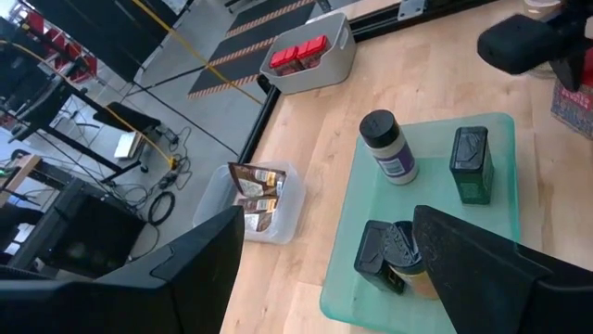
<question>In this photo, which way must the tray at 375,310 travel vertically to reach the black lid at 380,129: up or down?
A: down
B: up</question>
<answer>B: up</answer>
<question>If the gripper moves to the left, does it get farther from the black lid?
A: No
B: Yes</question>
<answer>B: Yes</answer>
<question>Gripper needs to line up with the tray at 375,310. Right or left?
A: left
B: right</question>
<answer>B: right</answer>
